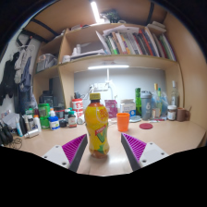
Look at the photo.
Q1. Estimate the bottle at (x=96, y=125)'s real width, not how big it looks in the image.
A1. 5.7 cm

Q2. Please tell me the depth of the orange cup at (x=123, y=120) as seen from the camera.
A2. 40.9 cm

